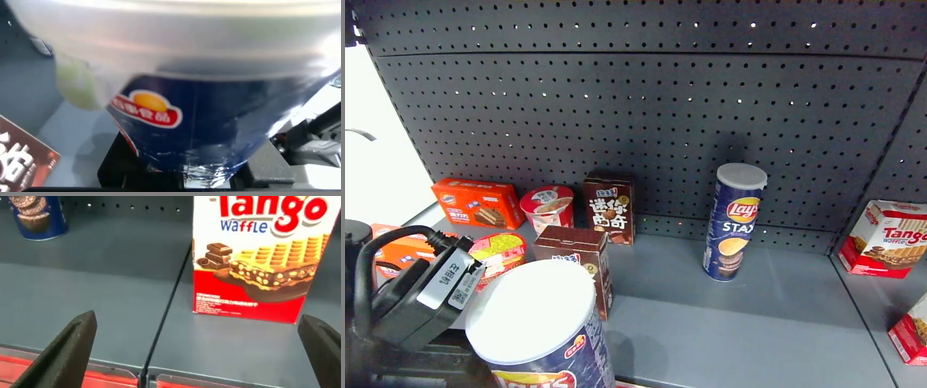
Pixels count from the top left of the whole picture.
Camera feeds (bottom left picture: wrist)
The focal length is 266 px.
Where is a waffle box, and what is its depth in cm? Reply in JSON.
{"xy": [258, 252], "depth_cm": 20.7}
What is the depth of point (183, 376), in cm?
21.3
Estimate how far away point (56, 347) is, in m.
0.095
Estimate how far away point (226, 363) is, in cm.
22.0
